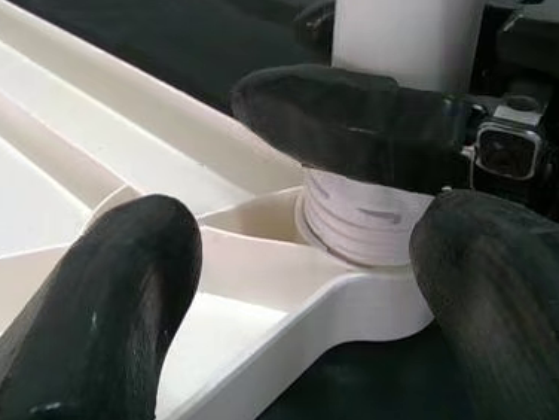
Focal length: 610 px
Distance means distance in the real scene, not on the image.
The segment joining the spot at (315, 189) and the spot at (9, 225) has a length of 12.5 cm.
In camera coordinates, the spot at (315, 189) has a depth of 17.4 cm.
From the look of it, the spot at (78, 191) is 23.5 cm from the camera.
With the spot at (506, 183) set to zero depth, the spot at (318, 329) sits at 5.2 cm.
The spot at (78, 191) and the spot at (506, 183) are 16.6 cm apart.
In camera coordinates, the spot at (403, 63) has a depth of 14.1 cm.
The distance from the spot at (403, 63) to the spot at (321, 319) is 7.6 cm.
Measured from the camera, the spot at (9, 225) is 22.7 cm away.
